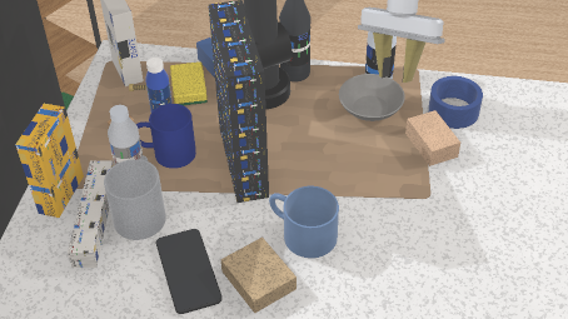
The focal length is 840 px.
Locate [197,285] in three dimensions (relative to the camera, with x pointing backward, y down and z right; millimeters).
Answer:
(-1333, 199, -137)

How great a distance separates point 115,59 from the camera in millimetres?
1683

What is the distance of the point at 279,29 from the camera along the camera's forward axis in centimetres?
155.4

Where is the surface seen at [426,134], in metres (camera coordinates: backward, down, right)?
(-1.517, -0.045, 0.254)

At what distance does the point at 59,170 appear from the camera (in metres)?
1.41

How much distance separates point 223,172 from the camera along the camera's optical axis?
59.56 inches

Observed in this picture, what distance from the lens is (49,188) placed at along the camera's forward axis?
54.63 inches

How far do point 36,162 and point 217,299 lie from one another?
14.28 inches

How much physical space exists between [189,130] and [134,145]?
0.10m

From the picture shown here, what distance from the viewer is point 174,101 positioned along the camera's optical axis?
1.63 m

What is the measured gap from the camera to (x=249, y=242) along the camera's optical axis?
1403mm

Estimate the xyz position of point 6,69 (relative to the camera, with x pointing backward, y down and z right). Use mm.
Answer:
(-1656, -178, -549)

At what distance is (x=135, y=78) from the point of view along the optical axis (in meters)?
1.67

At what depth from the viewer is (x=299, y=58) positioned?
163.9 centimetres
